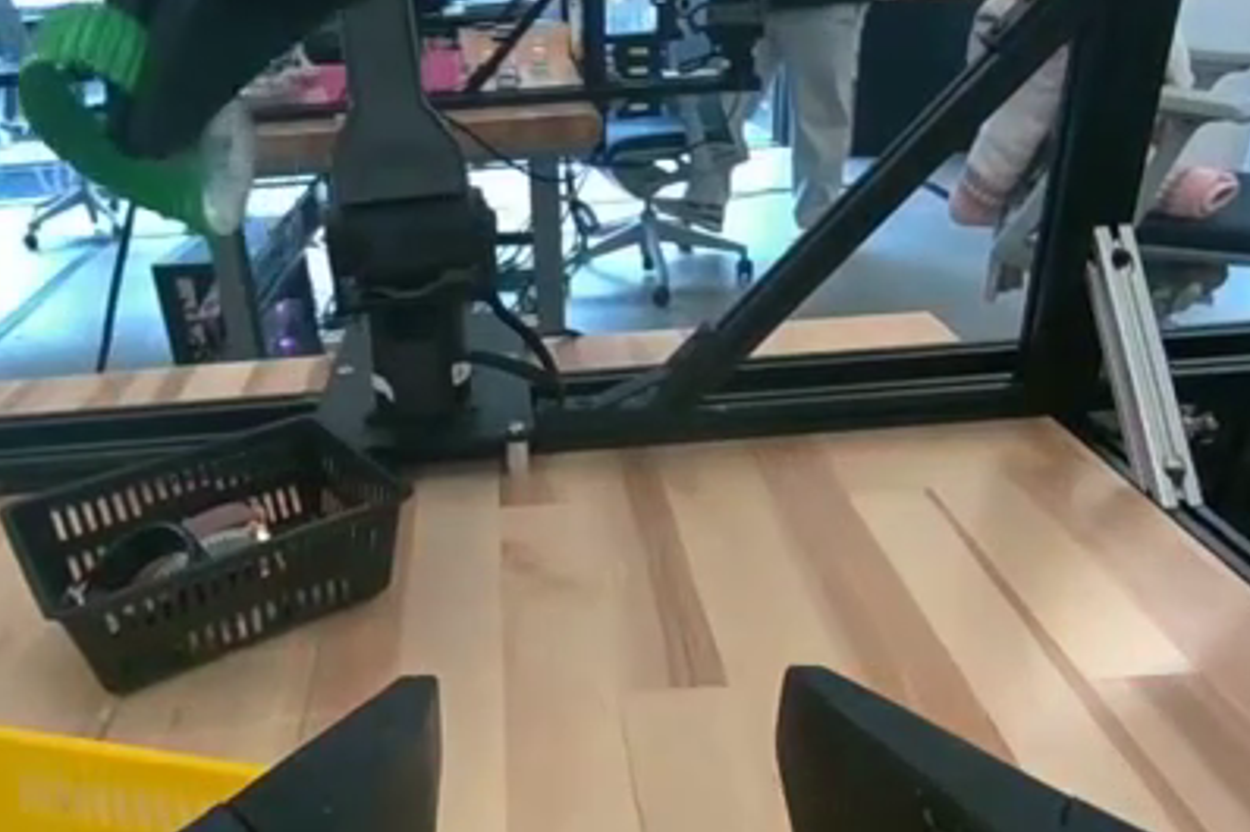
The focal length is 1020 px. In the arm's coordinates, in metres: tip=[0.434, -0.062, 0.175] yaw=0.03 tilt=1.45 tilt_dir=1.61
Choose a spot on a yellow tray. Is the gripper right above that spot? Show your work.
Yellow tray: pixel (23, 805)
Where the gripper would land: below the image
Error right in the image: about -0.177 m
Error up in the image: about 0.151 m
Image right, in the arm's axes = (cos(yaw), sin(yaw)) = (cos(0.03), sin(0.03)) = (1.000, 0.030)
Image up, in the arm's axes = (-sin(yaw), cos(yaw)) = (-0.030, 1.000)
Move = error right * image right + error up * image up = -0.177 * (1.000, 0.030) + 0.151 * (-0.030, 1.000) = (-0.182, 0.146) m
Target = tip + move = (0.434, -0.062) + (-0.182, 0.146) = (0.252, 0.084) m
Length of the move = sqrt((-0.182)^2 + 0.146^2) = 0.233 m
Lined up (within 0.02 m)? 0.233 >= 0.02, so no
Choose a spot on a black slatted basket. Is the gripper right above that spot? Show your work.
Black slatted basket: pixel (155, 629)
Where the gripper would land: below the image
Error right in the image: about -0.175 m
Error up in the image: about 0.266 m
Image right, in the arm's axes = (cos(yaw), sin(yaw)) = (cos(0.03), sin(0.03)) = (1.000, 0.030)
Image up, in the arm's axes = (-sin(yaw), cos(yaw)) = (-0.030, 1.000)
Move = error right * image right + error up * image up = -0.175 * (1.000, 0.030) + 0.266 * (-0.030, 1.000) = (-0.183, 0.261) m
Target = tip + move = (0.434, -0.062) + (-0.183, 0.261) = (0.251, 0.199) m
Length of the move = sqrt((-0.183)^2 + 0.261^2) = 0.319 m
Lined up (within 0.02 m)? 0.319 >= 0.02, so no
